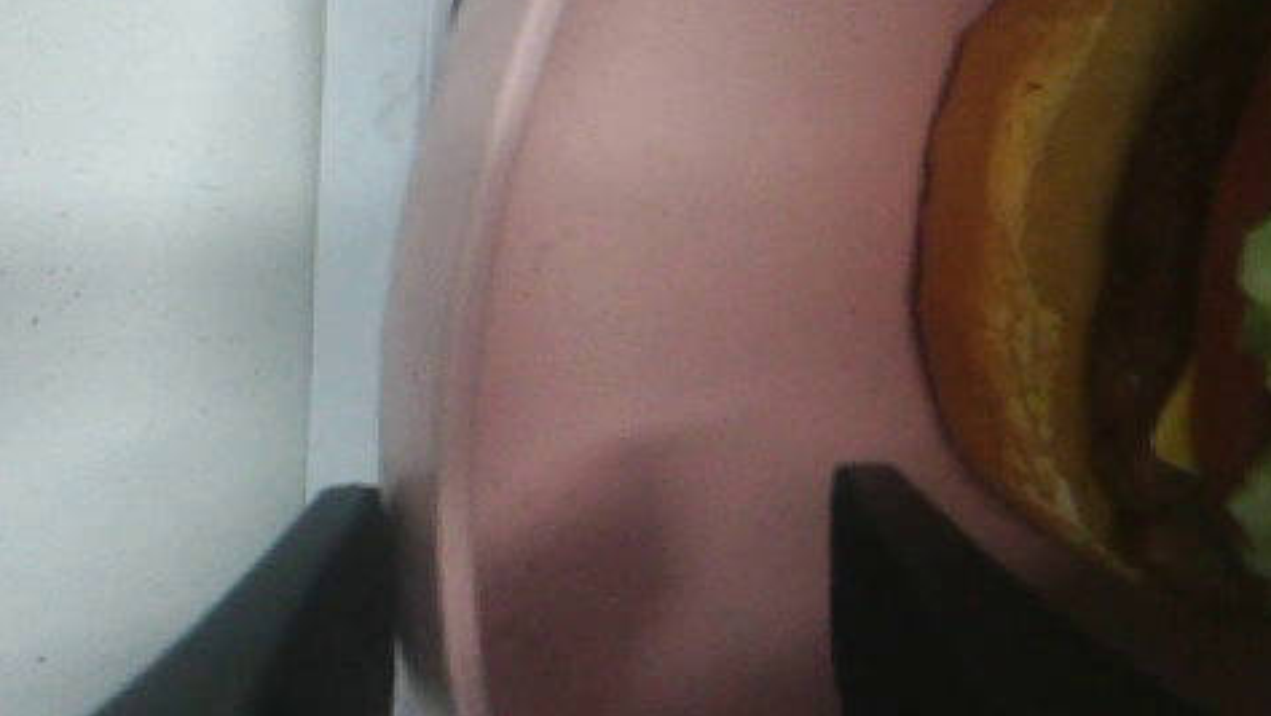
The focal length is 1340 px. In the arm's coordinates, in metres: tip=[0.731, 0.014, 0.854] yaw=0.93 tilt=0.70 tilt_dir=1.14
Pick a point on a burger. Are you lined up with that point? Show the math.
Burger: pixel (1191, 242)
Going straight down, the gripper lands at: (470, 492)
Offset right in the image: about 0.085 m
Offset up in the image: about 0.020 m
Image right, in the arm's axes = (cos(yaw), sin(yaw)) = (cos(0.93), sin(0.93)) = (0.598, 0.802)
Image up, in the arm's axes = (-sin(yaw), cos(yaw)) = (-0.802, 0.598)
Move = offset right * image right + offset up * image up = 0.085 * (0.598, 0.802) + 0.020 * (-0.802, 0.598) = (0.035, 0.080) m
Goal = tip + move = (0.731, 0.014) + (0.035, 0.080) = (0.766, 0.094) m
Length of the move = sqrt(0.035^2 + 0.080^2) = 0.087 m
Lined up (within 0.02 m)? 0.087 >= 0.02, so no
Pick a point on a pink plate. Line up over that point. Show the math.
Pink plate: pixel (677, 105)
Going straight down, the gripper lands at: (470, 492)
Offset right in the image: about 0.031 m
Offset up in the image: about 0.037 m
Image right, in the arm's axes = (cos(yaw), sin(yaw)) = (cos(0.93), sin(0.93)) = (0.598, 0.802)
Image up, in the arm's axes = (-sin(yaw), cos(yaw)) = (-0.802, 0.598)
Move = offset right * image right + offset up * image up = 0.031 * (0.598, 0.802) + 0.037 * (-0.802, 0.598) = (-0.011, 0.047) m
Goal = tip + move = (0.731, 0.014) + (-0.011, 0.047) = (0.720, 0.061) m
Length of the move = sqrt((-0.011)^2 + 0.047^2) = 0.048 m
Lined up to begin with (within 0.02 m)? 0.048 >= 0.02, so no
